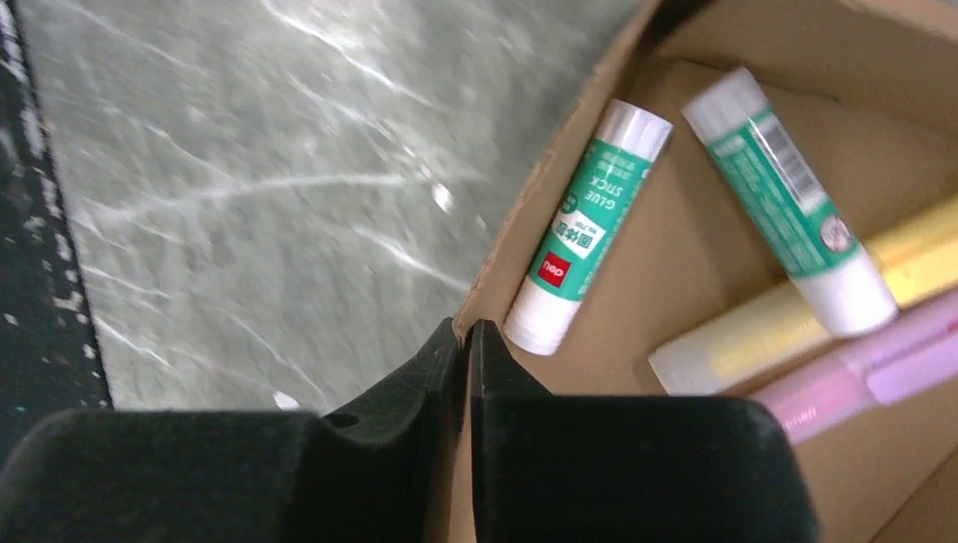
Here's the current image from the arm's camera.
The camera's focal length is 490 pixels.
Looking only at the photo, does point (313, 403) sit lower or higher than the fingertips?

lower

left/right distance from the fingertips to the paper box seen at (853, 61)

right: 9.5 cm

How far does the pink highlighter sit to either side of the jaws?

right: 13.8 cm

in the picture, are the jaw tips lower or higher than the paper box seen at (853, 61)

lower

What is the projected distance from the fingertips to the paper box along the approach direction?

3.3 cm

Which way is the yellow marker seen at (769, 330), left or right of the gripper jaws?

right

